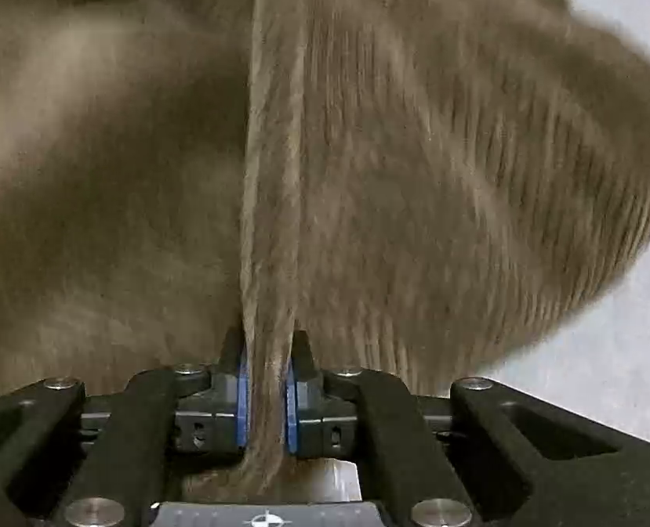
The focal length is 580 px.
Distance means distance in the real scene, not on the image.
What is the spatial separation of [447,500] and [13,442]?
2.23 inches

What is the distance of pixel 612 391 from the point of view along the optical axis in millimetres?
248

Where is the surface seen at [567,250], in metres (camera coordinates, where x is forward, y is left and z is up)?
(0.205, -0.089, 0.003)

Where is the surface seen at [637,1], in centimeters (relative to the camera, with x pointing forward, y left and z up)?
(44.6, -29.2, 22.9)

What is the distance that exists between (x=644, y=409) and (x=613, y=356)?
31mm

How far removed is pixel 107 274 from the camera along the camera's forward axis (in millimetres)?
176

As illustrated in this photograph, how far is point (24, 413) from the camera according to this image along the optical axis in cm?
8.1

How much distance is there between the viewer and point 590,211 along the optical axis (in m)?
0.206

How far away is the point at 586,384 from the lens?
0.806ft

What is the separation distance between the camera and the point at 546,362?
0.806 feet

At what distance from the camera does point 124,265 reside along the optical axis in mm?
177

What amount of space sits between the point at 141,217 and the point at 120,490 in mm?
131

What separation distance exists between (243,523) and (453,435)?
4.2cm

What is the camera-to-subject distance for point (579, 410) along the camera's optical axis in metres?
0.238

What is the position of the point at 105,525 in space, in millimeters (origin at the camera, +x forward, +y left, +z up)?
(56, 23, -29)

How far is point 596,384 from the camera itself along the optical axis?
9.71 inches
